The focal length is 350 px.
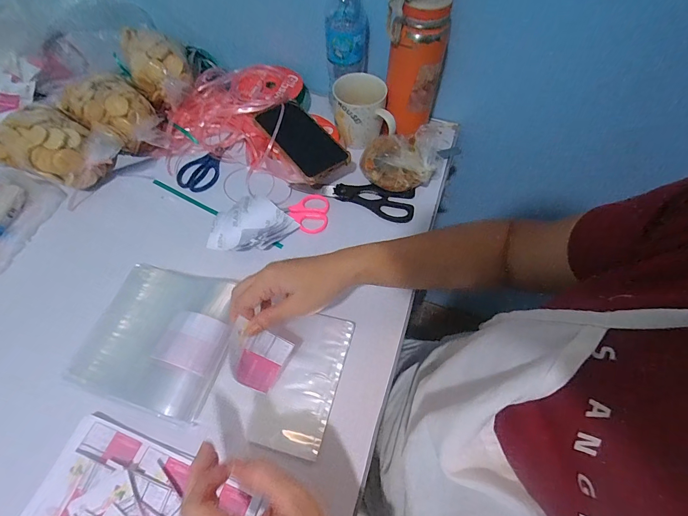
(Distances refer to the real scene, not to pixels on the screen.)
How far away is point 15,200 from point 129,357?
0.324 metres

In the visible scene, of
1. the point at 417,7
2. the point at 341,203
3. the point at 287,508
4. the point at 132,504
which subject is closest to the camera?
the point at 287,508

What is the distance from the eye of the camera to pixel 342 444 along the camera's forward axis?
0.370 metres

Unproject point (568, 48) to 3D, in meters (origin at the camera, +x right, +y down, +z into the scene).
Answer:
(0.286, -0.267, 0.443)

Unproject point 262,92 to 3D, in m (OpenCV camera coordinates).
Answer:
(-0.145, -0.295, 0.620)

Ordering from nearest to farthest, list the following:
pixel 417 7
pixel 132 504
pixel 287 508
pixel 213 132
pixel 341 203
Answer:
pixel 287 508, pixel 132 504, pixel 417 7, pixel 341 203, pixel 213 132

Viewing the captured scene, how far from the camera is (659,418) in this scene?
0.192 metres

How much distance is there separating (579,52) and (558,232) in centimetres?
28.3

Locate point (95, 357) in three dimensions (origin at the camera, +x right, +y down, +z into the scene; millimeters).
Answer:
(-288, 115, 404)

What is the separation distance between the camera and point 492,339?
1.006ft

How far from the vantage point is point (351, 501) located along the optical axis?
0.345m

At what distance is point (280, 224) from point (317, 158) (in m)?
0.117

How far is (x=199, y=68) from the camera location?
68.1 centimetres

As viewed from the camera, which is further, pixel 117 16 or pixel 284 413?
pixel 117 16

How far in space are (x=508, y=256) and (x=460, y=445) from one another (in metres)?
0.185

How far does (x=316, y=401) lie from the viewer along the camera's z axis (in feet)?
1.273

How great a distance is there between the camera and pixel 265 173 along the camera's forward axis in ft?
1.834

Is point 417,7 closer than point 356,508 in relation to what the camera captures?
No

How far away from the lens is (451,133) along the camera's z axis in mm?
610

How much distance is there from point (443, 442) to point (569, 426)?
0.081 metres

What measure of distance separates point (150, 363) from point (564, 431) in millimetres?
387

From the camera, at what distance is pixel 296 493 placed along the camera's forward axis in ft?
0.832

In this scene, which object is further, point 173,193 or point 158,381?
point 173,193
